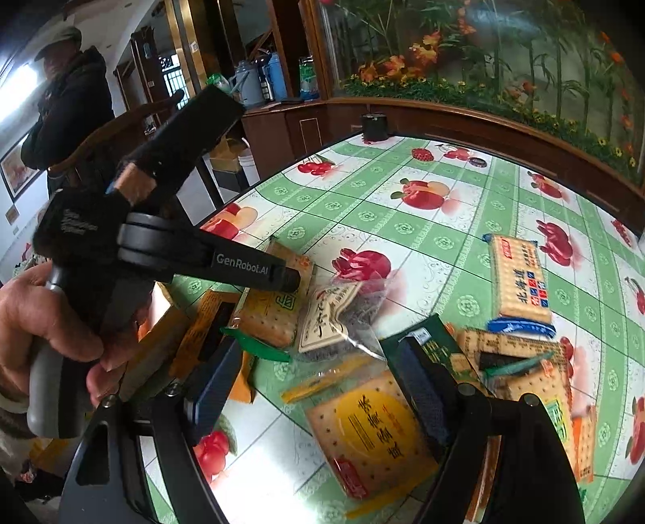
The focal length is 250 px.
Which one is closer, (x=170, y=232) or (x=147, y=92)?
(x=170, y=232)

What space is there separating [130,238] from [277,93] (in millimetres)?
1648

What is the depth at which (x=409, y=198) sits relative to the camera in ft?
0.998

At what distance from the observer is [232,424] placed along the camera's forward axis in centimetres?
15.1

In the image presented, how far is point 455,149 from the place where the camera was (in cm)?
40.4

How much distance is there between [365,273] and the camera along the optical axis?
0.757ft

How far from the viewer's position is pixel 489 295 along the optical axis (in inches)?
7.33

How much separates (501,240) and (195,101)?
27.4 centimetres

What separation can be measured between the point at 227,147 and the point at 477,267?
207.4 centimetres

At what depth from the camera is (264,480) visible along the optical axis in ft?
0.392

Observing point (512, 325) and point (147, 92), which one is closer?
point (512, 325)

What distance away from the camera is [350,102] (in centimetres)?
104.4

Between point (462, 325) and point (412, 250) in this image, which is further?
point (412, 250)

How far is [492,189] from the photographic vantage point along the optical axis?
29.7 centimetres

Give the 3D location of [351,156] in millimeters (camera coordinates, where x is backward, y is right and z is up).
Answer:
(-429, 60, 219)

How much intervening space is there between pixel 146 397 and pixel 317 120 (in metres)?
1.423

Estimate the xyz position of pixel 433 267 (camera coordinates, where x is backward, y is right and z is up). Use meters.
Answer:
(-0.221, 0.109, 0.005)
